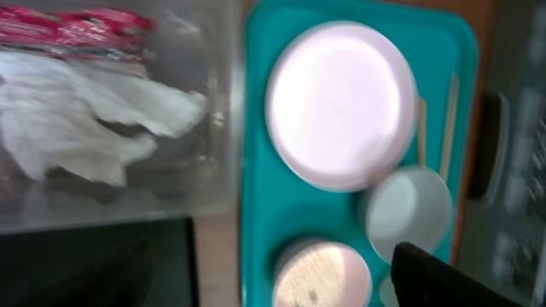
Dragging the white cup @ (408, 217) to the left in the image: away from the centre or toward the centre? toward the centre
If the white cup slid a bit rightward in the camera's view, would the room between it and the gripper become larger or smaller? larger
